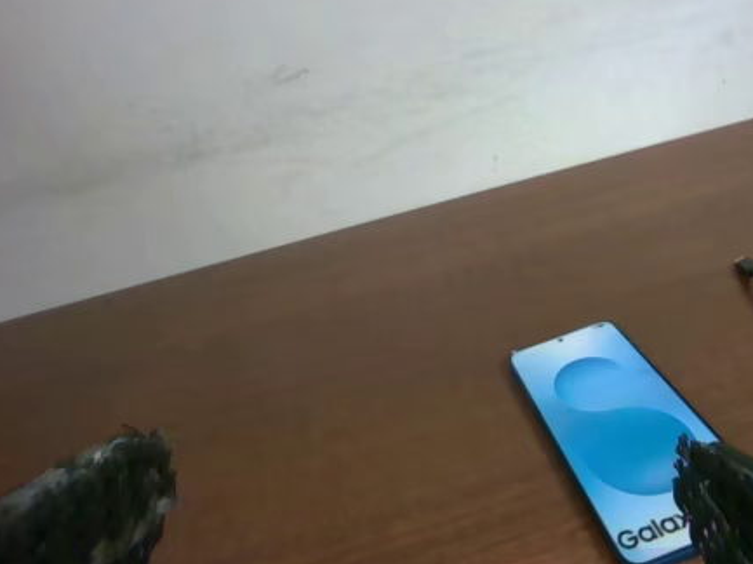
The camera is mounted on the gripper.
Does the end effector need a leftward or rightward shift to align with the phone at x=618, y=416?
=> Confirmed: right.
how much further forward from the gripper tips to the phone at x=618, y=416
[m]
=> Estimated 0.172 m.
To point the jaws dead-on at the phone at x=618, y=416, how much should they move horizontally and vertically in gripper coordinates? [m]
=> It's 0.101 m to the right and 0.139 m down in the gripper's frame.
